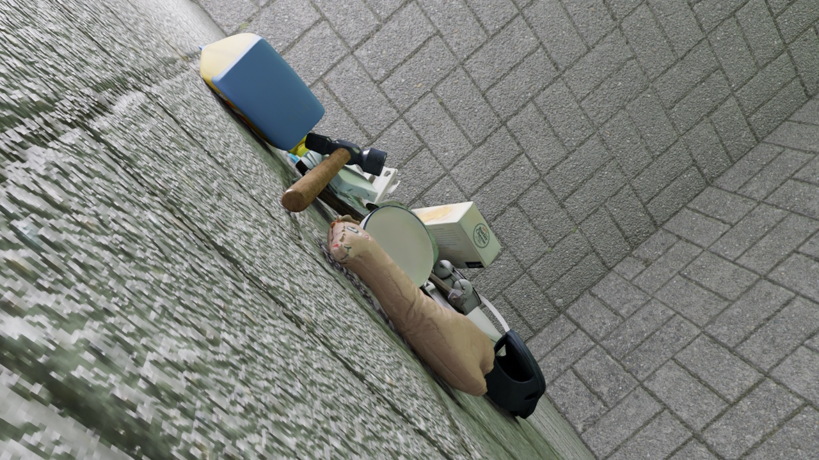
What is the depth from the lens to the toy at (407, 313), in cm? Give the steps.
Edge pixels: (328, 230), (484, 376)
Actual size across the line of sight ≈ 26.0 cm
Apparent size = √((484 − 328)² + (376 − 230)²) = 214 px
Focal length ≈ 590 px
Depth = focal length × actual size / apparent size = 590 × 26.0 / 214 = 71.7 cm
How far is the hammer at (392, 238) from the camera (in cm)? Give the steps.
Edge pixels: (327, 184), (468, 312)
Actual size across the line of sight ≈ 28.5 cm
Apparent size = √((468 − 327)² + (312 − 184)²) = 190 px
Depth = focal length × actual size / apparent size = 590 × 28.5 / 190 = 88.5 cm
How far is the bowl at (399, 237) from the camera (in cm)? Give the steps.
Edge pixels: (374, 208), (432, 271)
Actual size across the line of sight ≈ 13.9 cm
Apparent size = √((432 − 374)² + (271 − 208)²) = 86 px
Depth = focal length × actual size / apparent size = 590 × 13.9 / 86 = 95.4 cm
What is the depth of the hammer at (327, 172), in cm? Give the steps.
Edge pixels: (304, 140), (383, 166)
Actual size across the line of sight ≈ 11.2 cm
Apparent size = √((383 − 304)² + (166 − 140)²) = 83 px
Depth = focal length × actual size / apparent size = 590 × 11.2 / 83 = 79.6 cm
